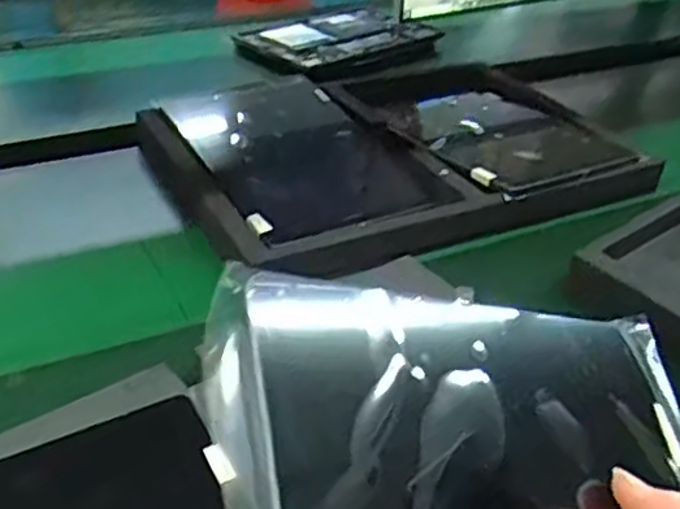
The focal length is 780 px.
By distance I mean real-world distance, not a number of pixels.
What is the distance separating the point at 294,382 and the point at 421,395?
4.3 cm

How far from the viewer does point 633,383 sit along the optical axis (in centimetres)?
29.3

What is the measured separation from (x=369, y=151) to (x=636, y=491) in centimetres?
56.7

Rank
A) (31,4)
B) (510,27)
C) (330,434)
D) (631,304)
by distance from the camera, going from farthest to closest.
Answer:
(510,27) > (31,4) > (631,304) > (330,434)

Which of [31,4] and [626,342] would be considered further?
[31,4]

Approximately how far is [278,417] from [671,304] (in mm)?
451

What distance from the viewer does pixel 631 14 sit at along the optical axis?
2087 mm

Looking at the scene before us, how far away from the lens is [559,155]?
0.85 metres

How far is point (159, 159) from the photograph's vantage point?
0.74 metres

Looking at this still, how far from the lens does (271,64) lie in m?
1.08

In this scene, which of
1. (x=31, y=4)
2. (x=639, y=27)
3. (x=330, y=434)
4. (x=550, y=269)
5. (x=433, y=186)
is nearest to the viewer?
(x=330, y=434)

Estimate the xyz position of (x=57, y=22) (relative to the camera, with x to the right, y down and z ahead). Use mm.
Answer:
(-493, -405, 1353)

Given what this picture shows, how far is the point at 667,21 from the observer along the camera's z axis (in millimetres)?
1938

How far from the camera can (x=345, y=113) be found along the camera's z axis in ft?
2.74

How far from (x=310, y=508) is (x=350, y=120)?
0.65 meters

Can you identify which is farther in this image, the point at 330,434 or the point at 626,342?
the point at 626,342

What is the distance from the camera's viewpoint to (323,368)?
219mm

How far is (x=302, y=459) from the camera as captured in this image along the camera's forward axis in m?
0.20

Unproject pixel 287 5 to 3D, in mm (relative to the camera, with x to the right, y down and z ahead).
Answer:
(-100, -476, 1486)

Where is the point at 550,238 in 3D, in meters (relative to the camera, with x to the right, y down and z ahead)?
(0.172, -0.013, 0.639)

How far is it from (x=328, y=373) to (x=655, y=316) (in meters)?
0.41

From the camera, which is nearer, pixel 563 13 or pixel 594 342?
pixel 594 342

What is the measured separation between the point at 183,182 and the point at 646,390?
1.639ft
